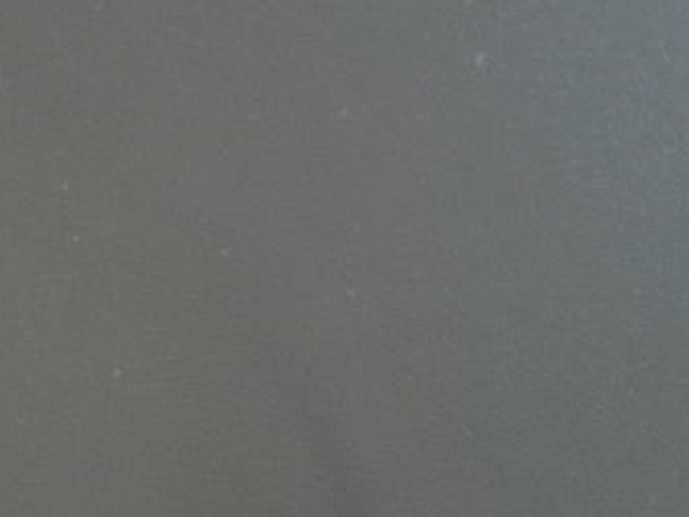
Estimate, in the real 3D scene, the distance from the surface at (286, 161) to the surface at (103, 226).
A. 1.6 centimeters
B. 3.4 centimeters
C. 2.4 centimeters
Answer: B.
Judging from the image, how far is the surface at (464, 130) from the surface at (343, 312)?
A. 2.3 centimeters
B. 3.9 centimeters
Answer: B.
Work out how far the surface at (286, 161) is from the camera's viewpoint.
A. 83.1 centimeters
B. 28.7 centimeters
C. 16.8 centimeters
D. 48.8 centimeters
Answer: C.
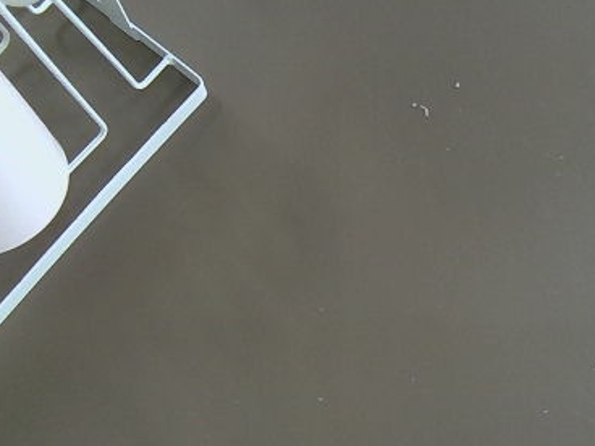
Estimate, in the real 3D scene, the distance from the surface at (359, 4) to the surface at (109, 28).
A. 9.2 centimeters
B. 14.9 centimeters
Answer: B.
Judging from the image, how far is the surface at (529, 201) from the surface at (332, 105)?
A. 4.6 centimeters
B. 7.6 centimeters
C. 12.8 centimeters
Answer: C.
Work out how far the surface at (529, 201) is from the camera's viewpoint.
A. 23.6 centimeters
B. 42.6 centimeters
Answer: B.
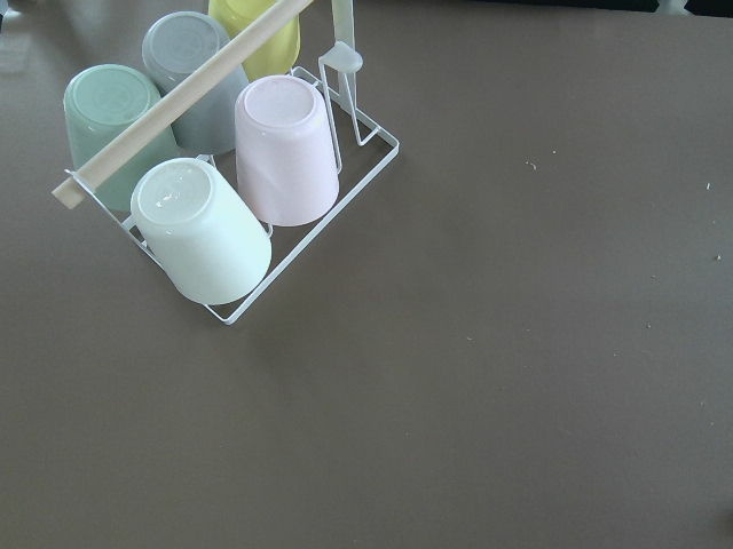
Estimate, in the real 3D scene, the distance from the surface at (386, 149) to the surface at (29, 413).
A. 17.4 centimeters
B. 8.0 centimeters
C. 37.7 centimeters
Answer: C.
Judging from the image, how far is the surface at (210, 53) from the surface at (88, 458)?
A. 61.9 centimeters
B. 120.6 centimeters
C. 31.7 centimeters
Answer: C.
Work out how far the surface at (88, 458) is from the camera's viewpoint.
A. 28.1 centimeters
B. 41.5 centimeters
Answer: B.
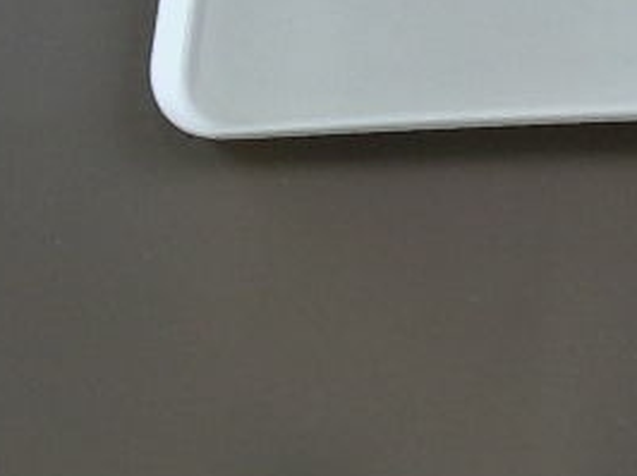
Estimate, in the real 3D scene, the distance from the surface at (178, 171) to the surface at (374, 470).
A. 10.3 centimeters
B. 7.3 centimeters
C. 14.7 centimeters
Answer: C.
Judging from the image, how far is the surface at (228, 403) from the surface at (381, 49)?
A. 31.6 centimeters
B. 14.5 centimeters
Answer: B.
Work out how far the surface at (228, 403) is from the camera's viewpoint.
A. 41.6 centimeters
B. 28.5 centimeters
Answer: A.
